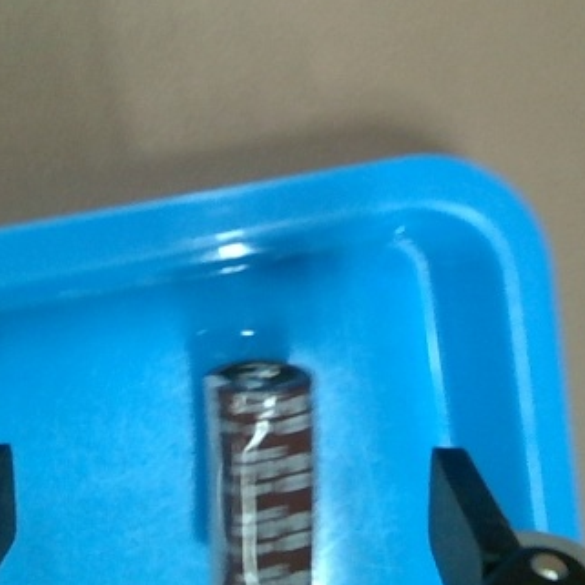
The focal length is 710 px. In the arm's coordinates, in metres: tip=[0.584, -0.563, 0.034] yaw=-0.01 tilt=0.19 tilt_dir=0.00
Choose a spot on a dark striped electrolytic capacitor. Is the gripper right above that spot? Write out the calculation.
Dark striped electrolytic capacitor: pixel (261, 487)
Going straight down, the gripper lands at: (213, 456)
Error right in the image ≈ 0.011 m
Error up in the image ≈ -0.007 m
Image right, in the arm's axes = (cos(yaw), sin(yaw)) = (cos(-0.01), sin(-0.01)) = (1.000, -0.010)
Image up, in the arm's axes = (-sin(yaw), cos(yaw)) = (0.010, 1.000)
Move = error right * image right + error up * image up = 0.011 * (1.000, -0.010) + (-0.007) * (0.010, 1.000) = (0.011, -0.007) m
Goal = tip + move = (0.584, -0.563) + (0.011, -0.007) = (0.595, -0.570) m
Length of the move = sqrt(0.011^2 + (-0.007)^2) = 0.013 m
Lined up (within 0.02 m)? 0.013 < 0.02, so yes
